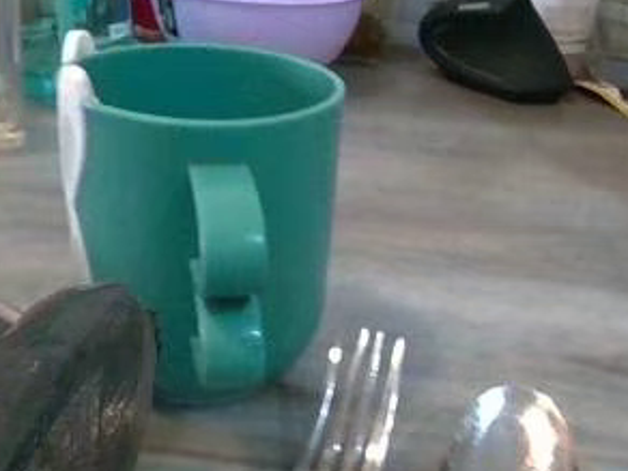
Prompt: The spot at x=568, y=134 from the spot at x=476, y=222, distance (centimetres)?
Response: 17.0 cm.

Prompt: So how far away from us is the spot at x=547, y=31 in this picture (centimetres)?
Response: 60.8 cm.

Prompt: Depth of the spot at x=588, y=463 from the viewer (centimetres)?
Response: 25.1 cm.

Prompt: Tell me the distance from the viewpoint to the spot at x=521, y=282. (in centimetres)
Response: 35.8 cm.

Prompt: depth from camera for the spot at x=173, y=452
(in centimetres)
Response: 24.7 cm.

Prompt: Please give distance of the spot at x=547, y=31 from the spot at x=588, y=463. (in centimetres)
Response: 42.1 cm.

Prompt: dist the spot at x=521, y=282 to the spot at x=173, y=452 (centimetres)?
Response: 17.3 cm.

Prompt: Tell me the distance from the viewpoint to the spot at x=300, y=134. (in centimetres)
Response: 22.8 cm.

